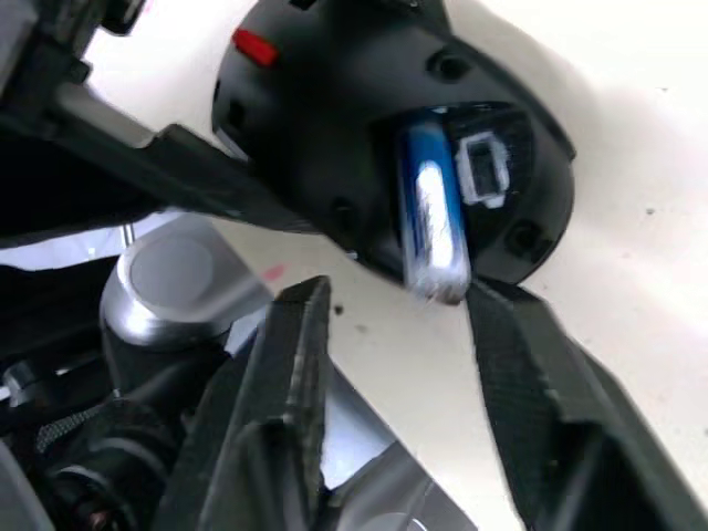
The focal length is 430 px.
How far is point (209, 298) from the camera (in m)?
0.31
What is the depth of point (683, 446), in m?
0.10
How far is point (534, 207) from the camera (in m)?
0.10
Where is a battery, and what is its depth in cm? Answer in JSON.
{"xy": [428, 211], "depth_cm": 9.6}
